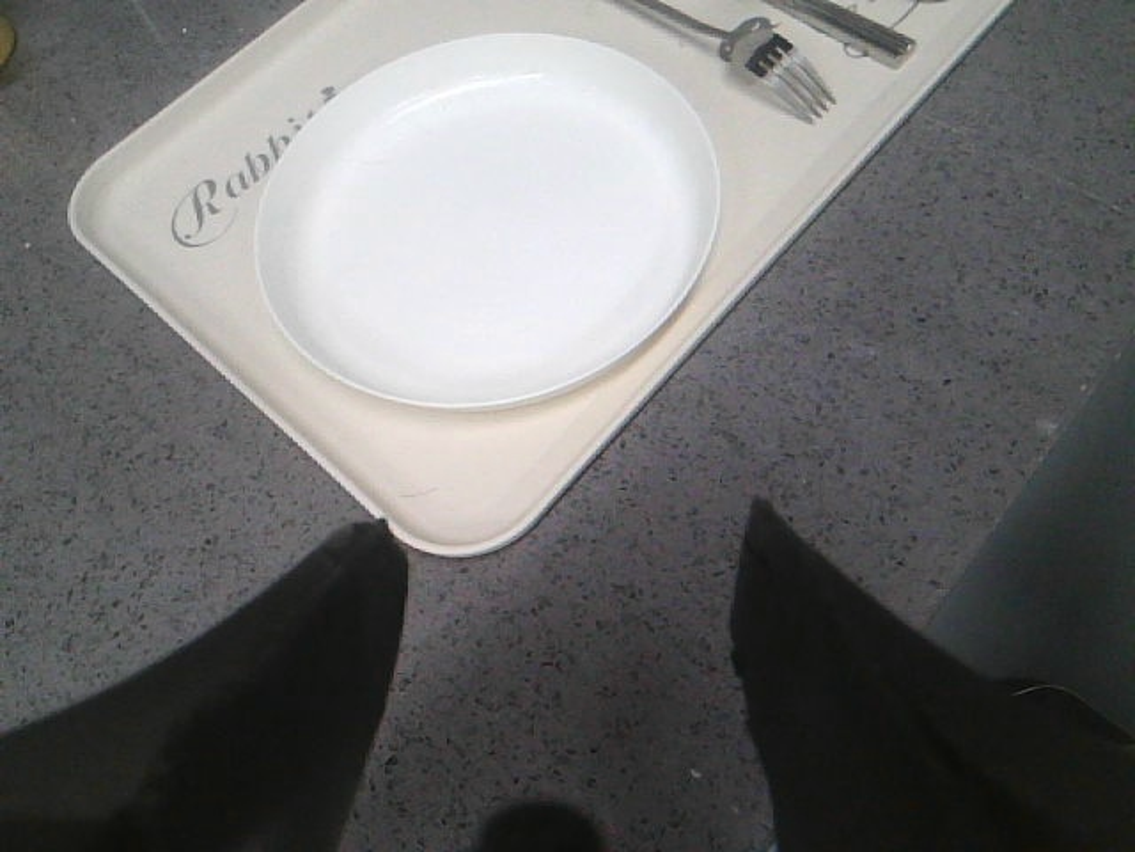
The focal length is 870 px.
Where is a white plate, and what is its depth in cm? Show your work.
Position in the image: (490, 217)
Edges: (266, 296), (712, 147)
Span in pixels = sqrt((712 - 266)**2 + (296 - 147)**2) = 470 px
Real span ~ 18.4 cm
Distance from the camera = focal length * real span / span in pixels = 870 * 18.4 / 470 = 34.1 cm
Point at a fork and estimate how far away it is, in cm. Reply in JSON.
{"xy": [754, 48], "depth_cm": 37.8}
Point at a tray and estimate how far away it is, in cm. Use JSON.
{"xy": [458, 480], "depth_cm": 30.8}
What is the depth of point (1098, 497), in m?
0.28
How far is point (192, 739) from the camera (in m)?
0.07
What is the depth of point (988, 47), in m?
0.38
